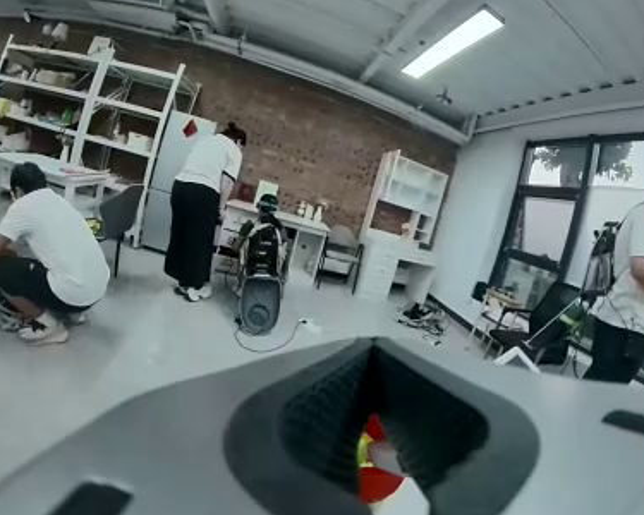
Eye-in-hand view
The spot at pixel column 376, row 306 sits 9 ft from the camera.
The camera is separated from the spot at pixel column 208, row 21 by 7 ft.
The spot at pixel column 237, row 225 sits 9 ft from the camera.
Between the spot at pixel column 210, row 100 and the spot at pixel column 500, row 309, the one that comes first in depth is the spot at pixel column 500, row 309.
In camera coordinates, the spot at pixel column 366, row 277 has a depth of 10 ft.
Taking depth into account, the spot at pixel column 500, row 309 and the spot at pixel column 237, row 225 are 9 ft apart.
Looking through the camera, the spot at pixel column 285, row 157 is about 10 ft away.
